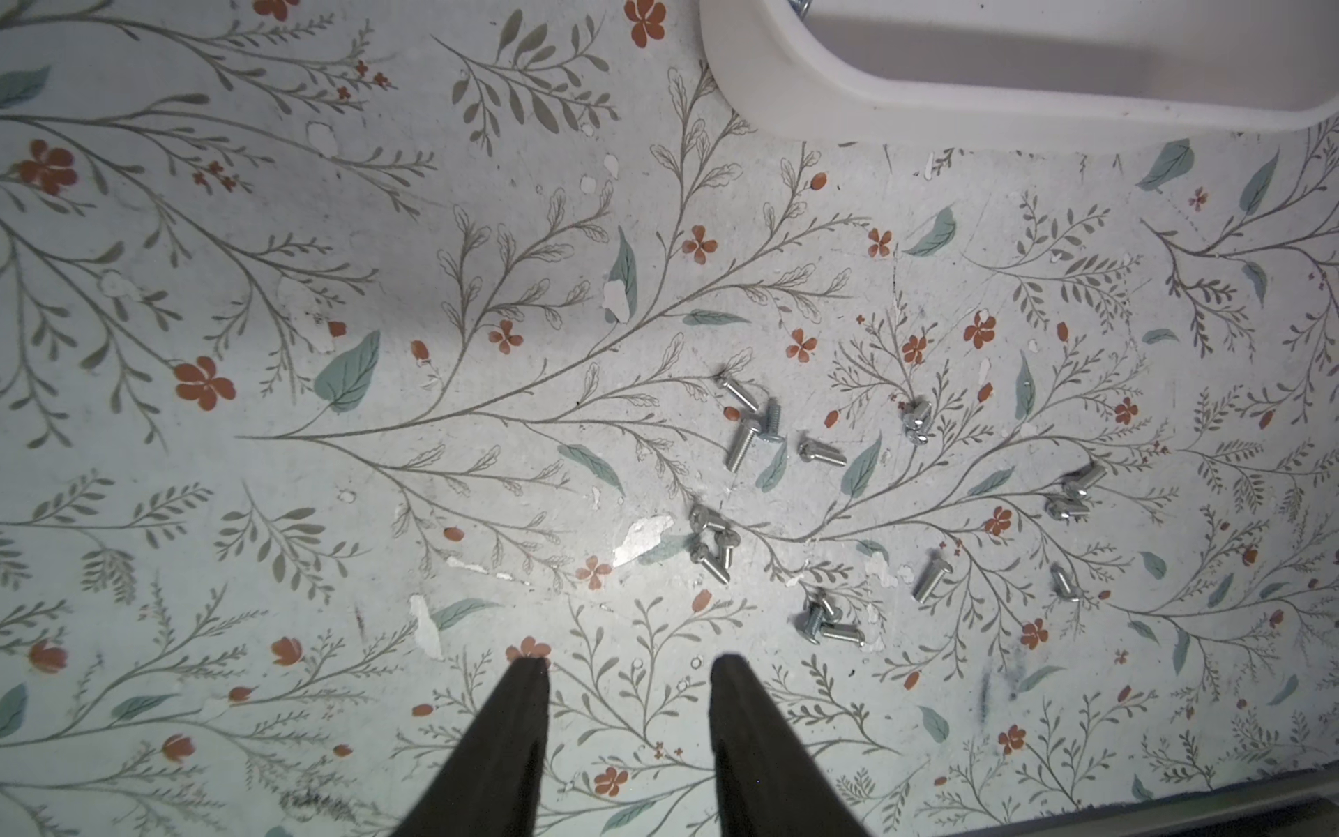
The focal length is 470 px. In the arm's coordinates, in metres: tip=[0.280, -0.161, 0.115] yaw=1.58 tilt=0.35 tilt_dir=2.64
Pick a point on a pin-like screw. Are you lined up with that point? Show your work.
Pin-like screw: at (811, 448)
Where the gripper would land: (595, 496)
Error right in the image: about 0.095 m
Error up in the image: about 0.017 m
Image right, in the arm's axes = (cos(yaw), sin(yaw)) = (cos(1.58), sin(1.58)) = (-0.009, 1.000)
Image up, in the arm's axes = (-sin(yaw), cos(yaw)) = (-1.000, -0.009)
Move = error right * image right + error up * image up = 0.095 * (-0.009, 1.000) + 0.017 * (-1.000, -0.009) = (-0.018, 0.095) m
New position = tip + move = (0.280, -0.161) + (-0.018, 0.095) = (0.262, -0.066) m
Distance to move = sqrt((-0.018)^2 + 0.095^2) = 0.097 m
Lined up (within 0.02 m)? 0.097 >= 0.02, so no
